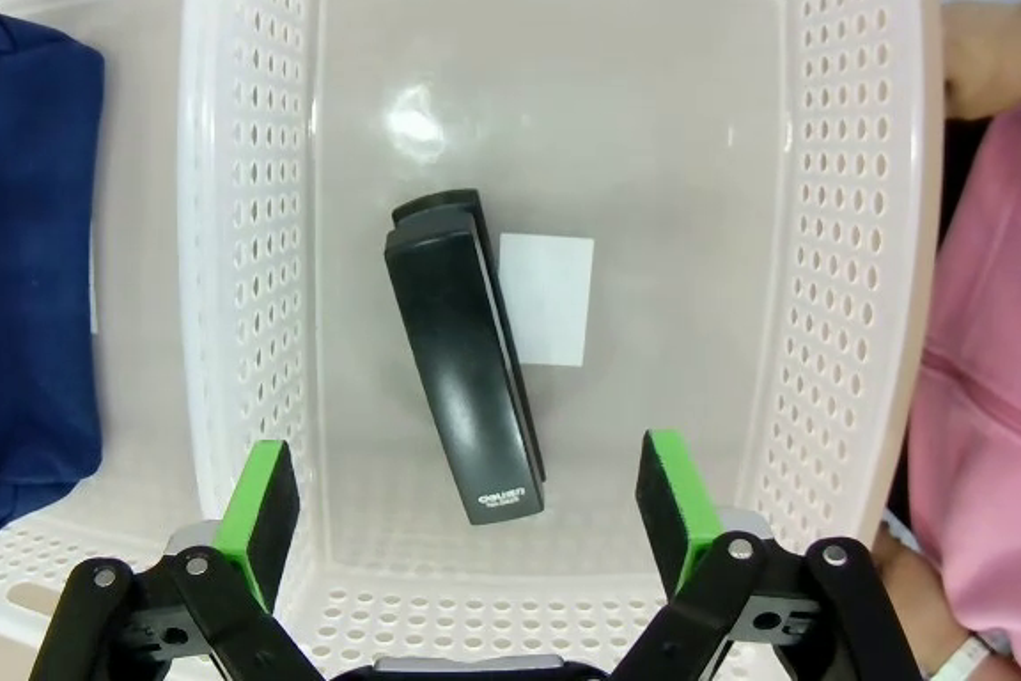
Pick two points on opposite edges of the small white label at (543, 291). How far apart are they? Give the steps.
True span ~ 5.1 cm
Edges: (540, 365), (547, 234)
Span in pixels = sqrt((547 - 540)**2 + (365 - 234)**2) = 131 px
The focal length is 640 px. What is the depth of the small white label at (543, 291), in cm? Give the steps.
Distance = focal length * true span / span in pixels = 640 * 5.1 / 131 = 24.9 cm
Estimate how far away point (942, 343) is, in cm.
30.9
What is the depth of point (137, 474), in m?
0.26
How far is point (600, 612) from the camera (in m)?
0.24
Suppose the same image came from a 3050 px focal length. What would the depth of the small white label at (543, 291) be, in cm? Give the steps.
Distance = focal length * true span / span in pixels = 3050 * 5.1 / 131 = 118.7 cm
